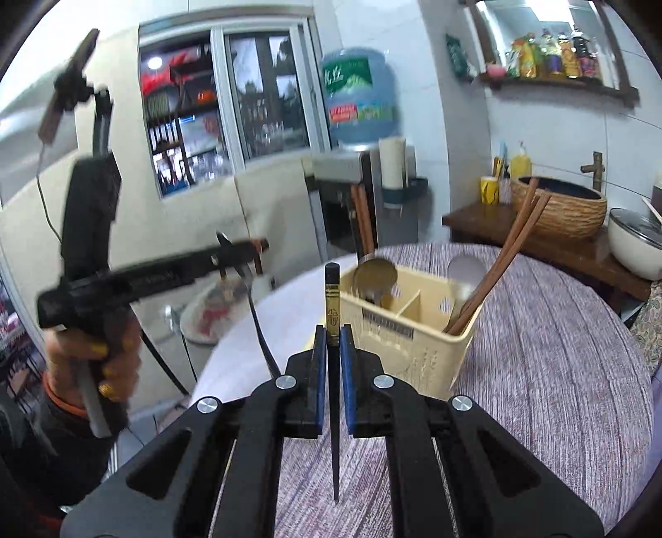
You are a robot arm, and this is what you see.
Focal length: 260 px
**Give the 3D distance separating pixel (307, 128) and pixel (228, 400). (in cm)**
Around 107.7 cm.

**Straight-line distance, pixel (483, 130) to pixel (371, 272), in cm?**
Approximately 105.9 cm.

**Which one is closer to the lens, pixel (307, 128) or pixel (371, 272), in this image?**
Pixel (371, 272), by the look of it.

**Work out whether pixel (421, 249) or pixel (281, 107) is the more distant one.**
Pixel (281, 107), I'd say.

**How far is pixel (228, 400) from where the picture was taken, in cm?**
Roughly 30.6 cm from the viewpoint.

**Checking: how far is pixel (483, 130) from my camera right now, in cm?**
I'd estimate 85.6 cm.

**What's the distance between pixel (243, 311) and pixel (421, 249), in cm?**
Looks like 51.3 cm.

